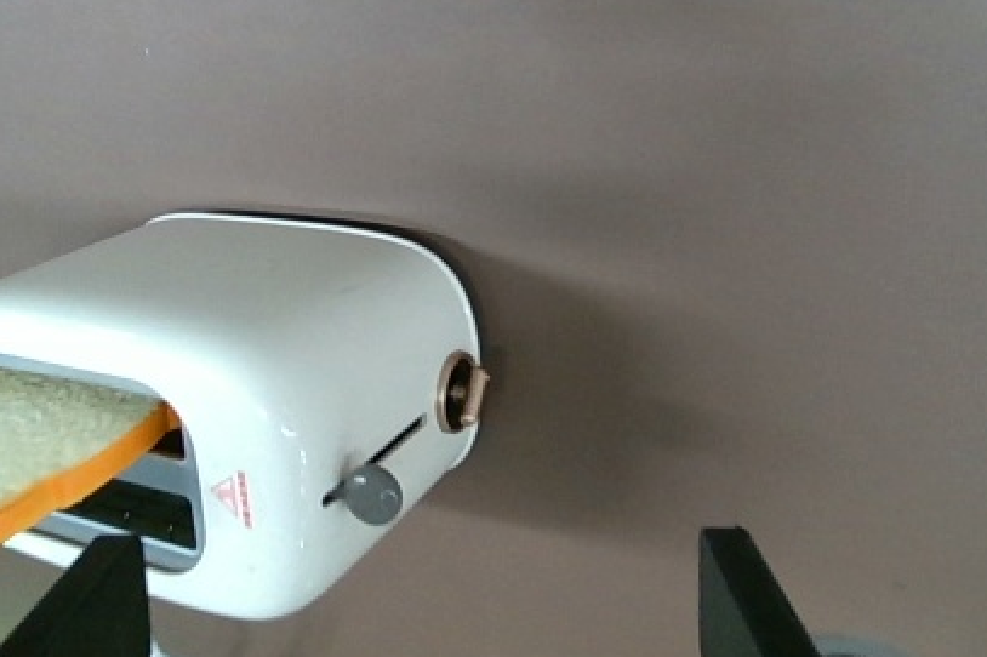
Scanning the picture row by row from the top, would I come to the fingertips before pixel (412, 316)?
No.
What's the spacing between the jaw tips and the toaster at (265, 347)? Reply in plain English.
From the fingertips, the distance to the toaster at (265, 347) comes to 0.224 meters.
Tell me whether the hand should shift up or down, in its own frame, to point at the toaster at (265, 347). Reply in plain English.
For pointing at the toaster at (265, 347), the required vertical shift in the gripper frame is down.
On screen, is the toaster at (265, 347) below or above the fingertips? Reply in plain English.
The toaster at (265, 347) appears above the fingertips in the camera image.
